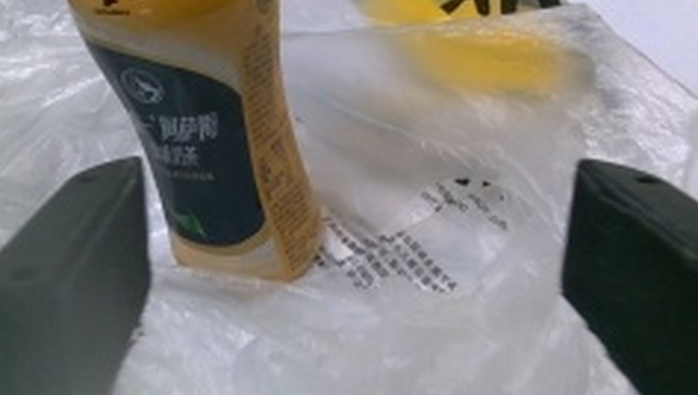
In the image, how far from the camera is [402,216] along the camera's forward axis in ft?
0.82

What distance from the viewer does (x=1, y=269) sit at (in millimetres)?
70

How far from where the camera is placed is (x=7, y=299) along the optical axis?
6.6 centimetres

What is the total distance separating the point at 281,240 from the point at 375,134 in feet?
0.21

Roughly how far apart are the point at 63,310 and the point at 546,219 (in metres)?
0.20

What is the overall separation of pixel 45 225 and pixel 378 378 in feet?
0.47

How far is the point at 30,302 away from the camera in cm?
6.7

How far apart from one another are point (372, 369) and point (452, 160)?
0.09 metres

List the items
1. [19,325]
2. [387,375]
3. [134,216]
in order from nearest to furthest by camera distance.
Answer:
[19,325]
[134,216]
[387,375]

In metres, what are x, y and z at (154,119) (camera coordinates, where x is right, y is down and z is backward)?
(-0.058, -0.023, -0.186)

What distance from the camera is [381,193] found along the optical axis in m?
0.26

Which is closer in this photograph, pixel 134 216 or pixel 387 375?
pixel 134 216

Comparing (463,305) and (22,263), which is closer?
(22,263)

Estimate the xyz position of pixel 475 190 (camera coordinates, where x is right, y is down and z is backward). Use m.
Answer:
(0.047, -0.003, -0.248)

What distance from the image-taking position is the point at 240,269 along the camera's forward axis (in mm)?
228

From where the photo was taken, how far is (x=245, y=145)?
0.20m

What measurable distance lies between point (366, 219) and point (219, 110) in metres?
0.09

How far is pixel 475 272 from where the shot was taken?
0.23 m

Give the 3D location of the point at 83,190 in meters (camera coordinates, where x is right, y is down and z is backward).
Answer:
(-0.038, -0.001, -0.089)

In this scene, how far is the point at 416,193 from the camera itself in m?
0.25

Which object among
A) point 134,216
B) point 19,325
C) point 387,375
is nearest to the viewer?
point 19,325

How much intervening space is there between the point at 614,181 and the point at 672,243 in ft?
0.05

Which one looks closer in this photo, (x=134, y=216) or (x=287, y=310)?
(x=134, y=216)
